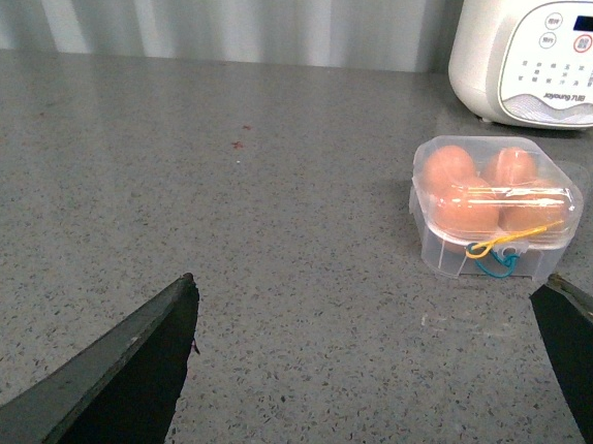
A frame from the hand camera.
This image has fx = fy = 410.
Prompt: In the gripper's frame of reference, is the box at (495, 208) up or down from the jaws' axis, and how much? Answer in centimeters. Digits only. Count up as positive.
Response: -6.4

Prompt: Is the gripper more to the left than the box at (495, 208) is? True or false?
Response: true

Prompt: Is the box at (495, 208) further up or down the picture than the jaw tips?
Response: up

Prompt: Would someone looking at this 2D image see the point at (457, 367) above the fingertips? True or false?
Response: false

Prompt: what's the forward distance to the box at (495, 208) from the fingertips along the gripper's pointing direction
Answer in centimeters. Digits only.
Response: 14.7

